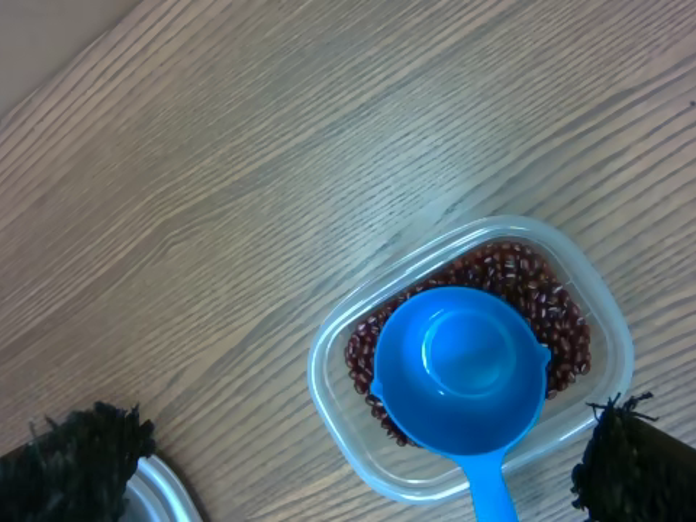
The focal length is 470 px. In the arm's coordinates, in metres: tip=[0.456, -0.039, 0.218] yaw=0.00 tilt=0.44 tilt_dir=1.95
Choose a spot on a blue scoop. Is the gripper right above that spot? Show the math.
Blue scoop: at (463, 357)
Spot straight below the gripper: (420, 315)
Error right in the picture ≈ 0.024 m
Error up in the picture ≈ -0.026 m
Picture right, in the arm's axes = (cos(yaw), sin(yaw)) = (cos(0.00), sin(0.00)) = (1.000, 0.000)
Picture up, in the arm's axes = (-sin(yaw), cos(yaw)) = (0.000, 1.000)
Move = error right * picture right + error up * picture up = 0.024 * (1.000, 0.000) + (-0.026) * (0.000, 1.000) = (0.024, -0.026) m
Goal = tip + move = (0.456, -0.039) + (0.024, -0.026) = (0.480, -0.065) m
Length of the move = sqrt(0.024^2 + (-0.026)^2) = 0.035 m
Lined up (within 0.02 m)? 0.035 >= 0.02, so no
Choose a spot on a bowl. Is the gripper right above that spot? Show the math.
Bowl: at (408, 473)
Spot straight below the gripper: (420, 315)
Error right in the picture ≈ -0.005 m
Error up in the picture ≈ -0.088 m
Picture right, in the arm's axes = (cos(yaw), sin(yaw)) = (cos(0.00), sin(0.00)) = (1.000, 0.000)
Picture up, in the arm's axes = (-sin(yaw), cos(yaw)) = (0.000, 1.000)
Move = error right * picture right + error up * picture up = -0.005 * (1.000, 0.000) + (-0.088) * (0.000, 1.000) = (-0.005, -0.088) m
Goal = tip + move = (0.456, -0.039) + (-0.005, -0.088) = (0.451, -0.127) m
Length of the move = sqrt((-0.005)^2 + (-0.088)^2) = 0.088 m
Lined up (within 0.02 m)? 0.088 >= 0.02, so no
